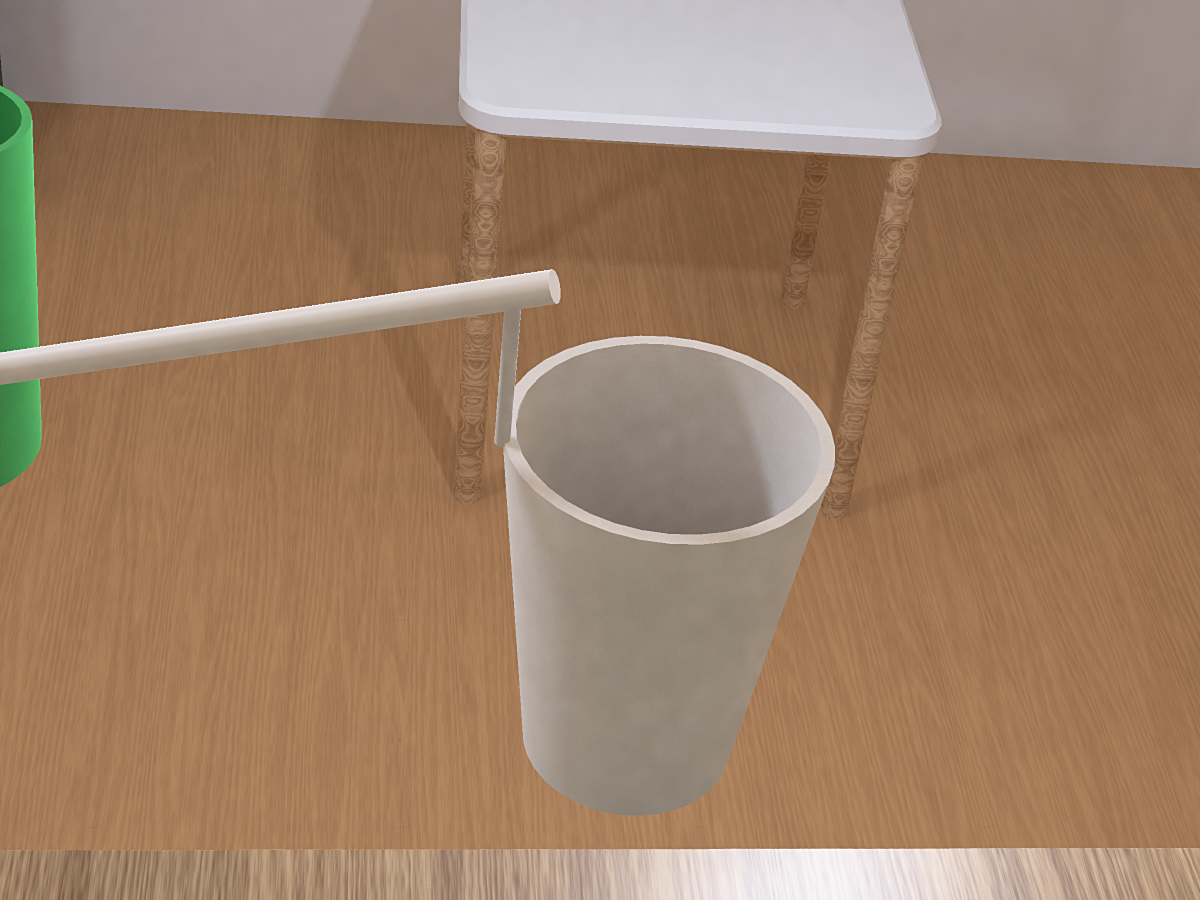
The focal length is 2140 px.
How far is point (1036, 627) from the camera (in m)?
2.103
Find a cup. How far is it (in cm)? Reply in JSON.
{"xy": [643, 605], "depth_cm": 43.9}
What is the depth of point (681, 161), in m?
2.740
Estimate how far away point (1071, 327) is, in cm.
252.3
